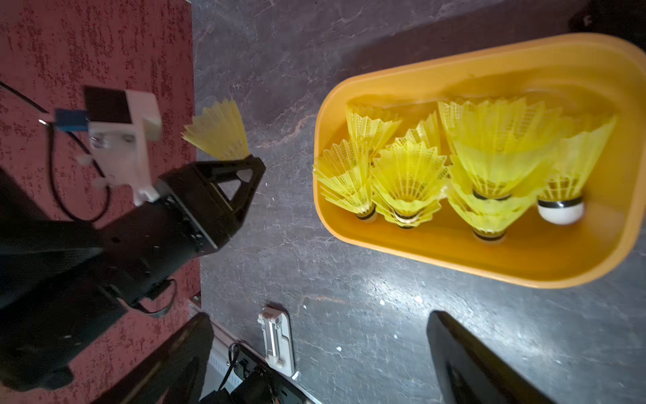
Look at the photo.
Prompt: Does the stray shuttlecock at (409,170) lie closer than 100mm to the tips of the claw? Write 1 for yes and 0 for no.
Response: 0

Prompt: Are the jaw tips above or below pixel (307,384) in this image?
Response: above

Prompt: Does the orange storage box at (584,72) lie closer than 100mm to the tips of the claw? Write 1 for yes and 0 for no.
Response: 0

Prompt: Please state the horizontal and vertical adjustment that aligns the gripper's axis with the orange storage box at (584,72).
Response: 182mm right, 90mm up

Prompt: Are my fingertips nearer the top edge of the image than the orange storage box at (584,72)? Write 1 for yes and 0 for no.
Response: 0

